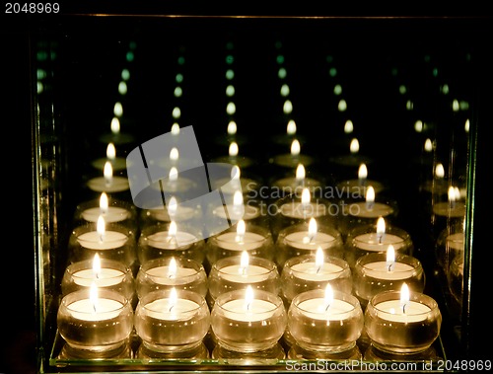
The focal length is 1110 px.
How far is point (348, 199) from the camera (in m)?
1.288
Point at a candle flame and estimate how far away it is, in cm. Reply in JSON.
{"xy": [404, 296], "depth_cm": 98.3}
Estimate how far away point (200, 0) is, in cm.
82.8
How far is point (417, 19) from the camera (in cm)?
83.0
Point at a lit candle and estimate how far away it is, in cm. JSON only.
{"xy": [402, 321], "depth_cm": 94.4}
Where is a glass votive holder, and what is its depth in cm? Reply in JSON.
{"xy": [247, 321], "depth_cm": 93.1}
